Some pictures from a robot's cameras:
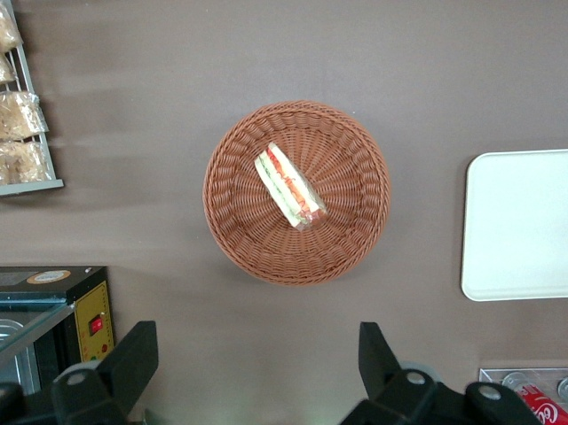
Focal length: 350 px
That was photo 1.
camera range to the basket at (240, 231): 23.3 inches.
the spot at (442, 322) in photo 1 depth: 25.1 inches.
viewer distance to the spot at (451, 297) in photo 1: 24.7 inches.
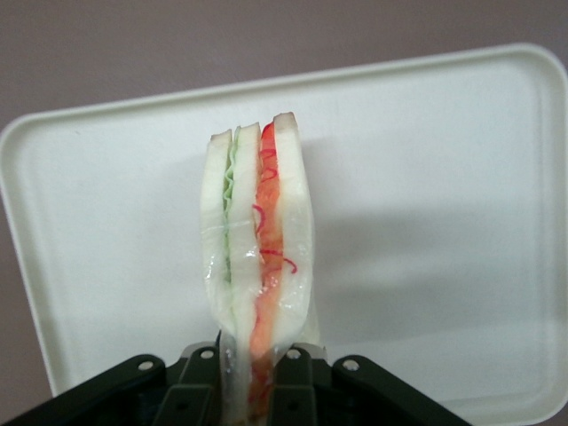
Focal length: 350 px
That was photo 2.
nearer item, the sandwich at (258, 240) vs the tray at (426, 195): The sandwich.
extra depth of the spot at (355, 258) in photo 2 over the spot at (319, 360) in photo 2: 4.9 inches.
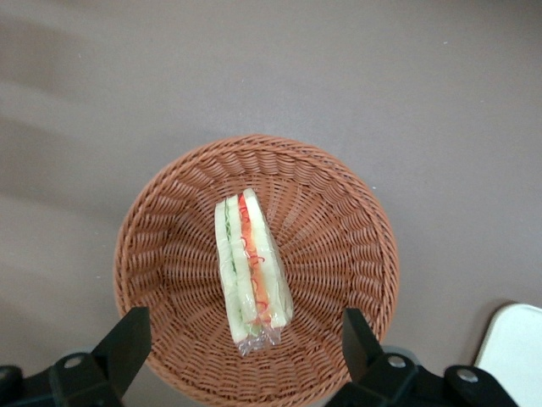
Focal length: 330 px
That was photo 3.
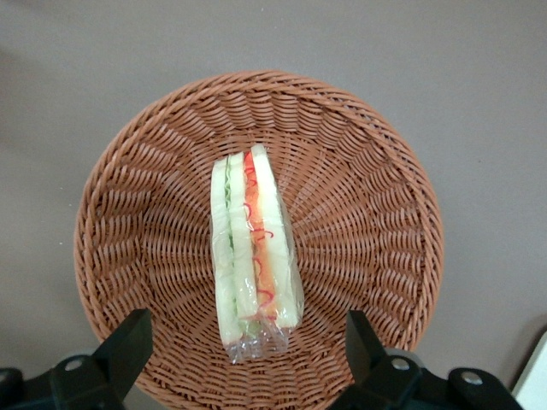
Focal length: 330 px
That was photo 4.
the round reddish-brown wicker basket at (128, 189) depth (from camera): 10.9 inches.
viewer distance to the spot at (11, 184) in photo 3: 14.9 inches.
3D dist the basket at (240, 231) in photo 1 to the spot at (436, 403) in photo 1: 20.0 inches.
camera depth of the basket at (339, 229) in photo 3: 14.8 inches.
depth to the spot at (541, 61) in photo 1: 21.7 inches.
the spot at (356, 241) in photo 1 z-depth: 22.4 inches.
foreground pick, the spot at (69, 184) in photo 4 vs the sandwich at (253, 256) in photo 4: The sandwich at (253, 256) in photo 4.
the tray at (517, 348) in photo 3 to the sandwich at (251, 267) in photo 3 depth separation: 4.4 inches.
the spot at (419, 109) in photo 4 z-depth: 12.0 inches.
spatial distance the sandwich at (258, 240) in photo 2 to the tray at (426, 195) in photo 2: 6.1 inches.
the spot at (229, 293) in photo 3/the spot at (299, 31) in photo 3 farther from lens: The spot at (299, 31) in photo 3.
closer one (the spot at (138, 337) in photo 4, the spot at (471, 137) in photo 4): The spot at (138, 337) in photo 4.
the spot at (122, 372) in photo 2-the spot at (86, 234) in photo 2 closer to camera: The spot at (122, 372) in photo 2.
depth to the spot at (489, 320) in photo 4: 13.0 inches.
